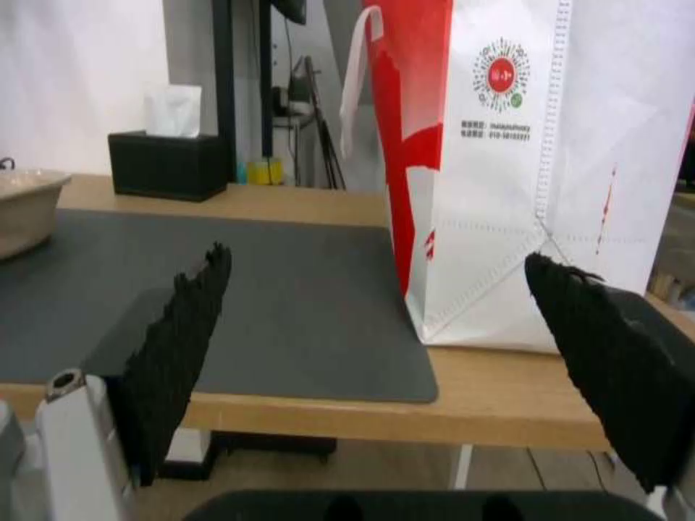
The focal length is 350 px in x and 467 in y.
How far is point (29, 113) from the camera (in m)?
0.88
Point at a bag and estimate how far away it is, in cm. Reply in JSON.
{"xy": [478, 217], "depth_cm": 32.4}
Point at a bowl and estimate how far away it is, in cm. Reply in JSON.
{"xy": [18, 206], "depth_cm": 45.1}
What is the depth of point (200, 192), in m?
0.73
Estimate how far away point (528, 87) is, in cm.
29.9
